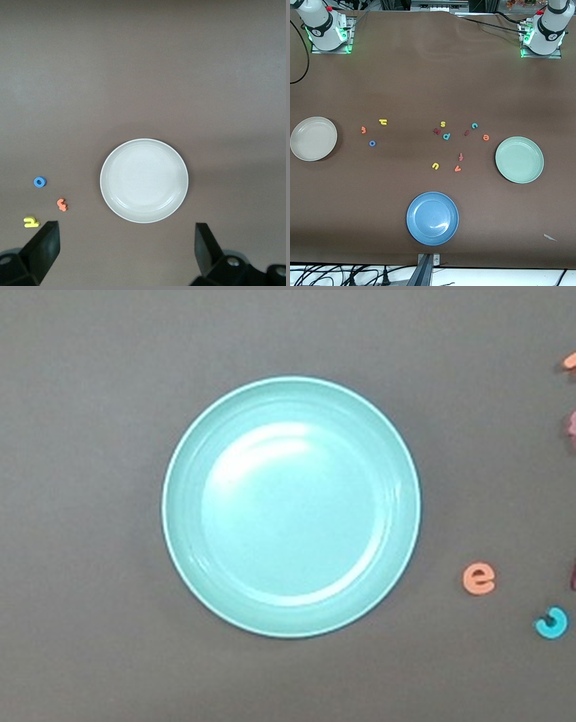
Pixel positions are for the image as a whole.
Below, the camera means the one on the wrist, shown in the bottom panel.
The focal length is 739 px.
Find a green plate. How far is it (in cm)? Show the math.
Position in the image: (293, 509)
Edge pixels: (291, 378), (291, 637)
Apparent size = 637 − 378 = 259 px
Physical size ≈ 19.8 cm
Distance = focal length × physical size / apparent size = 739 × 19.8 / 259 = 56.5 cm
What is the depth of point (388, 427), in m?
0.55
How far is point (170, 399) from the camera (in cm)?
57.7
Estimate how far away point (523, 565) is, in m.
0.59
